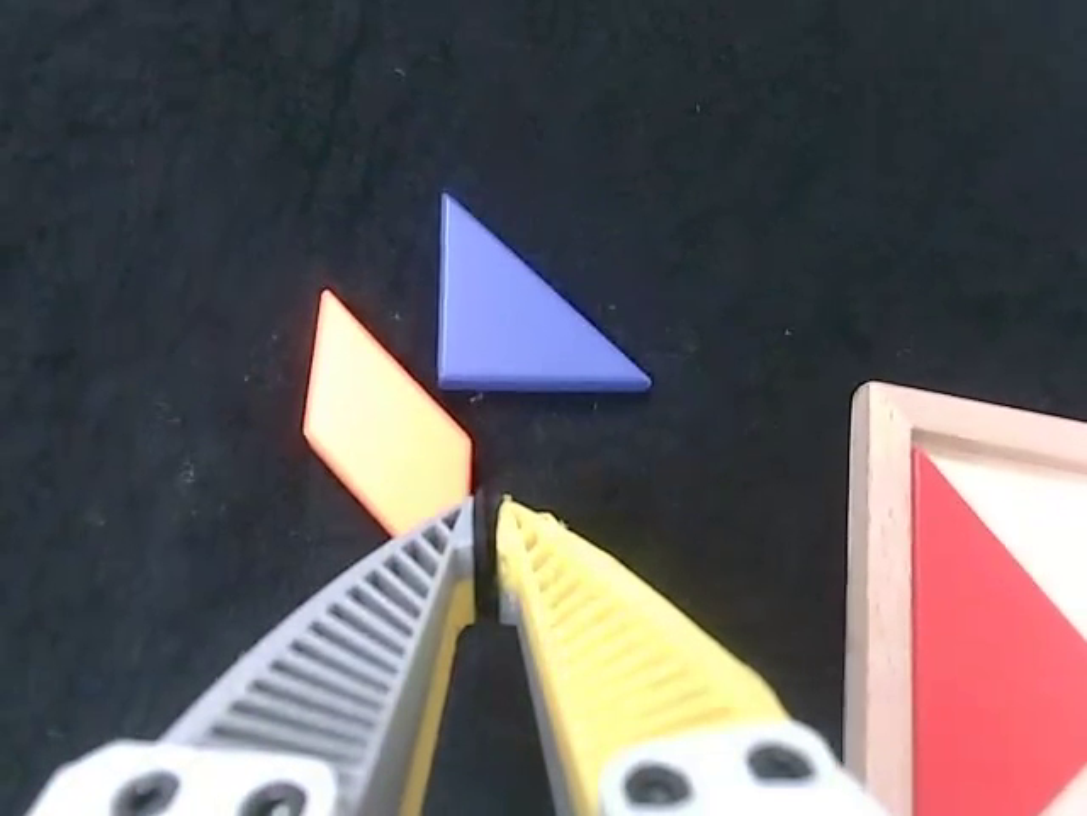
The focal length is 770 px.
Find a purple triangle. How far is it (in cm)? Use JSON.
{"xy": [510, 323], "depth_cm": 18.3}
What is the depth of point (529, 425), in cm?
18.0
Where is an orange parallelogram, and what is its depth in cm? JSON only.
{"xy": [382, 417], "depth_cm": 17.1}
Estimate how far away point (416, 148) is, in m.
0.204
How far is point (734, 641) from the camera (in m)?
0.168
